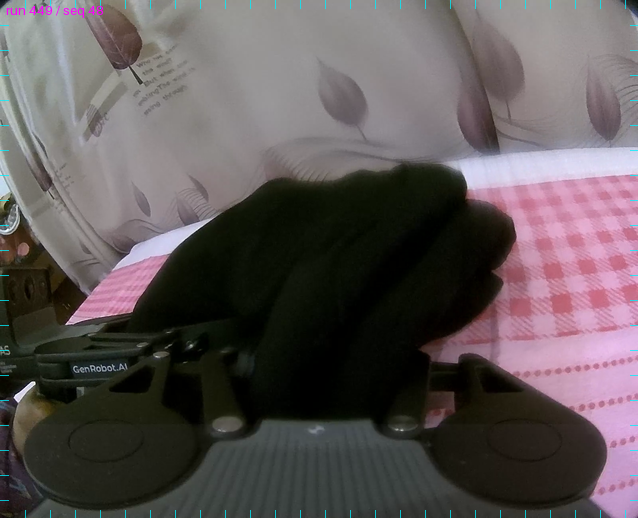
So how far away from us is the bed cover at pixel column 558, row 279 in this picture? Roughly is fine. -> 5 inches
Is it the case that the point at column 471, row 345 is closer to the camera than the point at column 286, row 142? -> yes
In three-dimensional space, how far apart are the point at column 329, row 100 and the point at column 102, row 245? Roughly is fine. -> 28 inches
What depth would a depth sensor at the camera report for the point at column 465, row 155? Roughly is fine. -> 11 inches
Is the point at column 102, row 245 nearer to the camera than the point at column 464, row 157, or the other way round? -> the point at column 464, row 157
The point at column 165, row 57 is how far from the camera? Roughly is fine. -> 12 inches
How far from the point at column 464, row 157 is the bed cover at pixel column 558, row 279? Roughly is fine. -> 8 inches
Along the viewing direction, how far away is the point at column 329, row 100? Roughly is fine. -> 12 inches
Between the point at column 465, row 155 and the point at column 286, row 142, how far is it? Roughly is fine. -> 9 inches
